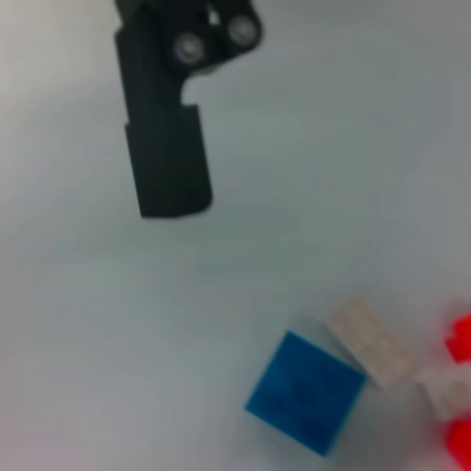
**Question:** Suppose the blue block at (305, 392) is pushed on its right side, camera view. Does it slide toward the white block at (387, 362)?
**Answer:** No.

**Question:** If you trim the photo inward from its left edge, which gets cut off first, the blue block at (305, 392) or the white block at (387, 362)?
**Answer:** The blue block.

